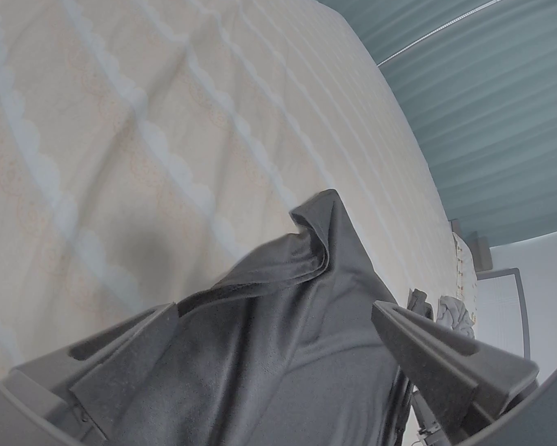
- Judging from the image, how far is pixel (175, 41) from pixel (125, 174)? Give it in cm. Digits only.
= 14.3
- Measure the straight-line distance from pixel (330, 127) to pixel (407, 81). Give it in cm. Digits only.
= 126.3
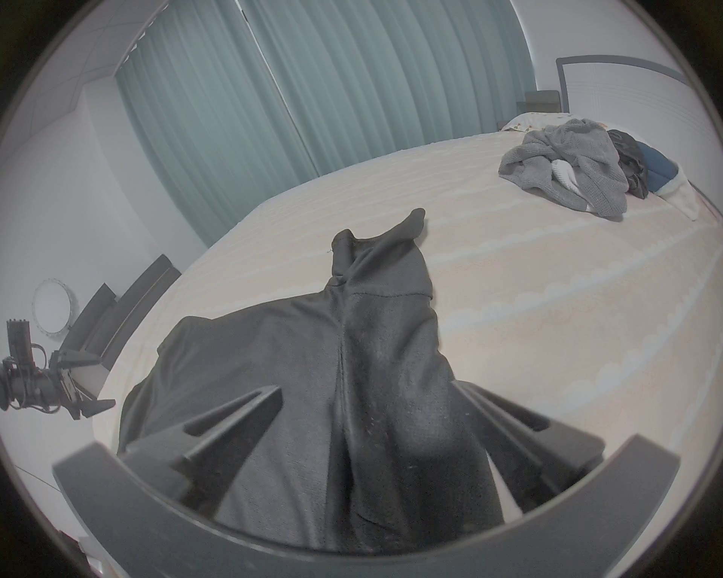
- Judging from the image, how far is pixel (419, 252) from pixel (435, 231)? Give it in cm. Digits only.
= 5.7
- Measure the straight-line distance from pixel (359, 426) to pixel (249, 130). Give it in cm. Digits only.
= 179.1
